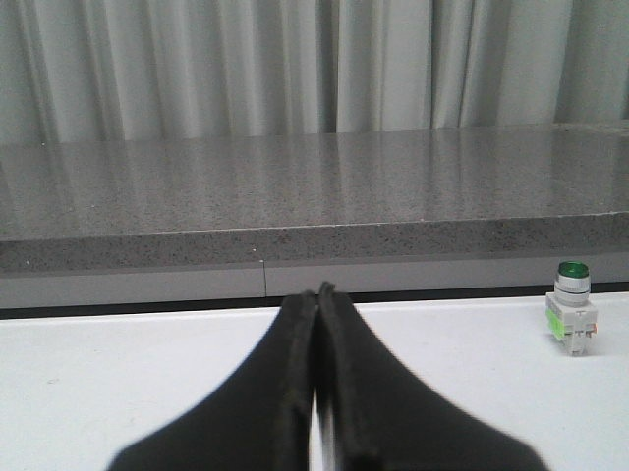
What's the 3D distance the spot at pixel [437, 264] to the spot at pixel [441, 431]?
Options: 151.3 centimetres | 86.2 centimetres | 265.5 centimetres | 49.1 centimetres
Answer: 49.1 centimetres
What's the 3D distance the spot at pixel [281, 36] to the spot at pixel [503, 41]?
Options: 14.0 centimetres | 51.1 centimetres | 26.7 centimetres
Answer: 51.1 centimetres
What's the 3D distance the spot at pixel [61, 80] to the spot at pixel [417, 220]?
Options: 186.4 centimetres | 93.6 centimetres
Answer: 93.6 centimetres
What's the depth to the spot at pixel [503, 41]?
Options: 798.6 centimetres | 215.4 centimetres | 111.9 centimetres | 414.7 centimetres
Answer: 111.9 centimetres
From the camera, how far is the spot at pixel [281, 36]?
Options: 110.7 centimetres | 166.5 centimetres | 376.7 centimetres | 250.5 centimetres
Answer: 110.7 centimetres
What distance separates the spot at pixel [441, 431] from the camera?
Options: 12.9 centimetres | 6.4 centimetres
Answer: 6.4 centimetres
